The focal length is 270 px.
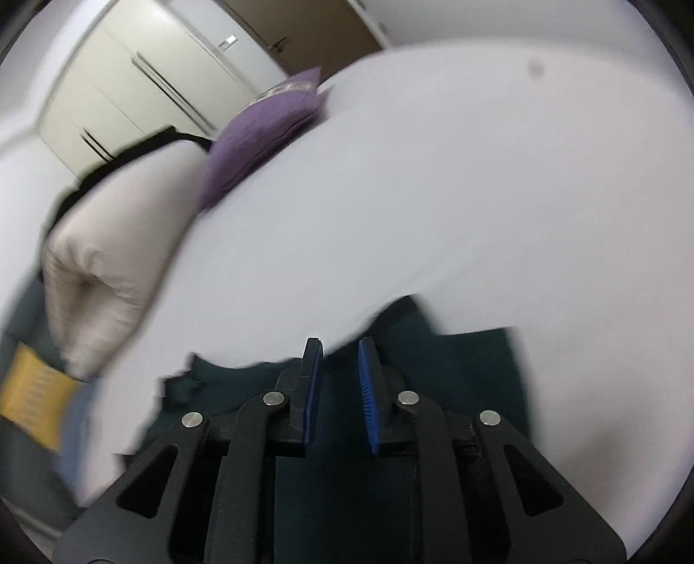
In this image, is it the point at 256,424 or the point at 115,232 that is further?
the point at 115,232

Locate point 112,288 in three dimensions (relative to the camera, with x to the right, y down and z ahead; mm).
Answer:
(-460, 19, 394)

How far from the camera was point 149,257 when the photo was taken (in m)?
0.52

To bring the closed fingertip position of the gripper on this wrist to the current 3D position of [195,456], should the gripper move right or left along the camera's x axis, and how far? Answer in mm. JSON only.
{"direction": "left", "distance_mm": 38}

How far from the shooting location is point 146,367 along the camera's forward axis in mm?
321

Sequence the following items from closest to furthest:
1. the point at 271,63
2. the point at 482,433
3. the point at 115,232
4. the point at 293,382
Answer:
1. the point at 482,433
2. the point at 293,382
3. the point at 115,232
4. the point at 271,63

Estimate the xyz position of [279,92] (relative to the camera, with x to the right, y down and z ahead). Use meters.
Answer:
(-0.139, -0.428, 0.493)

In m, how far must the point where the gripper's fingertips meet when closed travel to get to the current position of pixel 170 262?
0.65

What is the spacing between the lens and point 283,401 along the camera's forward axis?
0.08 meters

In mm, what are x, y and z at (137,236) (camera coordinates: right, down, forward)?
(-472, -101, 488)

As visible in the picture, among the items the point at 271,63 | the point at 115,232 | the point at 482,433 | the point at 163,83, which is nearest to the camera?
the point at 482,433

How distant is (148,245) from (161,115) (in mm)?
1609

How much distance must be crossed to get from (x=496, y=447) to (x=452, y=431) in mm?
15

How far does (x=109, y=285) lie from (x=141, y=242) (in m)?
0.14

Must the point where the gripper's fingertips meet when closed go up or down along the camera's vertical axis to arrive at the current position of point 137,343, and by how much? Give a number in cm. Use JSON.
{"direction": "down", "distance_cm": 9.8}

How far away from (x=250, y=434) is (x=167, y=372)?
27.5 cm

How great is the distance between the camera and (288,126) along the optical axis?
0.43 m

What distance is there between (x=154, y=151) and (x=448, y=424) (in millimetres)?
1064

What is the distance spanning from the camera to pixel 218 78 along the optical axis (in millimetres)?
1316

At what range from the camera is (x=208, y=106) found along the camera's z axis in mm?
1427

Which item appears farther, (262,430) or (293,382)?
(293,382)

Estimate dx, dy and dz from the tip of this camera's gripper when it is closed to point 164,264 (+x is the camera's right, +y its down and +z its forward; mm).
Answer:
(-448, -74, 446)

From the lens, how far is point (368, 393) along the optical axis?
0.08 meters

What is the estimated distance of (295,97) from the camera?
1.490 ft

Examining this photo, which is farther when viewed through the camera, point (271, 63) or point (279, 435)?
point (271, 63)

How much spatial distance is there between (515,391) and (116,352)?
2.584 ft

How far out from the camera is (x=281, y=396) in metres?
0.08
